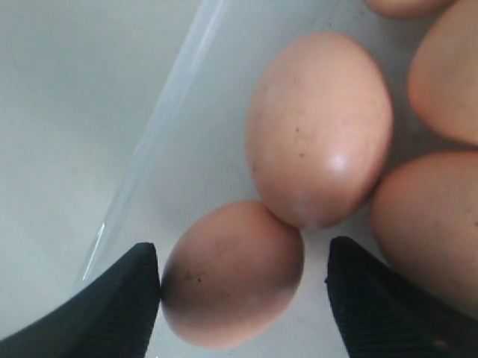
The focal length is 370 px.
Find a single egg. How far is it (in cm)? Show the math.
Pixel: (231, 276)
Edge pixels: (184, 339), (273, 217)
Size in the image = sqrt((273 - 184)^2 + (339 - 217)^2) = 151 px
Actual size ≈ 4.5 cm
Distance = focal length * actual size / size in the image = 370 * 4.5 / 151 = 11.0 cm
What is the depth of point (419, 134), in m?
0.125
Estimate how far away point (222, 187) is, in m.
0.166
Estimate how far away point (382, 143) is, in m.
0.094
